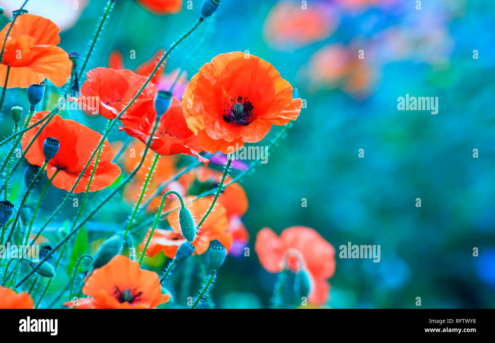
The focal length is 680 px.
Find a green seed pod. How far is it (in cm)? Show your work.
Location: (187, 224)
Opposite edges: (182, 207), (191, 241)
Span in pixels = √((191 - 182)² + (241 - 207)²) = 35 px
Actual span ≈ 2.2 cm
Depth = focal length · actual span / span in pixels = 680 · 2.2 / 35 = 42.7 cm
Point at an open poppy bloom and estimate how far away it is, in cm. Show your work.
Location: (237, 101)
Opposite edges: (184, 115), (291, 87)
Span in pixels = √((291 - 184)² + (115 - 87)²) = 111 px
Actual span ≈ 7.1 cm
Depth = focal length · actual span / span in pixels = 680 · 7.1 / 111 = 43.5 cm
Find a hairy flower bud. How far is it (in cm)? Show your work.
Location: (108, 250)
Opposite edges: (93, 267), (122, 235)
Span in pixels = √((122 - 93)² + (267 - 235)²) = 43 px
Actual span ≈ 2.4 cm
Depth = focal length · actual span / span in pixels = 680 · 2.4 / 43 = 38.0 cm
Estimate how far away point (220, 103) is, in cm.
46.1
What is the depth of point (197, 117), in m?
0.421
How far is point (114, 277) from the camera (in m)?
0.362
